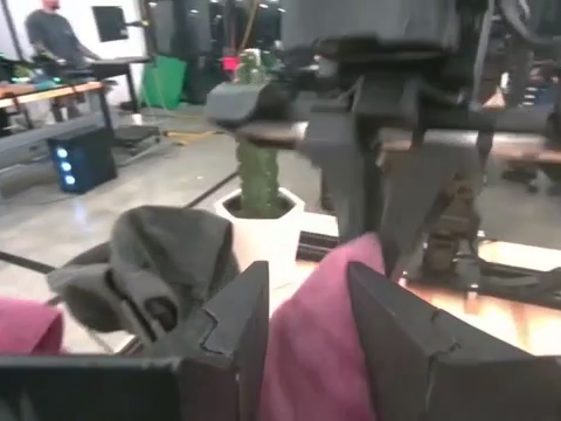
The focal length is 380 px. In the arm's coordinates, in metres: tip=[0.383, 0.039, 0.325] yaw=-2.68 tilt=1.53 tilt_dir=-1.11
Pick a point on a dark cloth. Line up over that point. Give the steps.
Dark cloth: at (164, 264)
Where the gripper would land: (309, 282)
Error right in the image ≈ -0.163 m
Error up in the image ≈ 0.327 m
Image right, in the arm's axes = (cos(yaw), sin(yaw)) = (cos(-2.68), sin(-2.68)) = (-0.895, -0.445)
Image up, in the arm's axes = (-sin(yaw), cos(yaw)) = (0.445, -0.895)
Move = error right × image right + error up × image up = -0.163 × (-0.895, -0.445) + 0.327 × (0.445, -0.895) = (0.291, -0.220) m
Goal = tip + move = (0.383, 0.039) + (0.291, -0.220) = (0.674, -0.181) m
Distance to move = √(0.291² + (-0.220)²) = 0.365 m
Lined up before moving (within 0.02 m)? 0.365 ≥ 0.02, so no
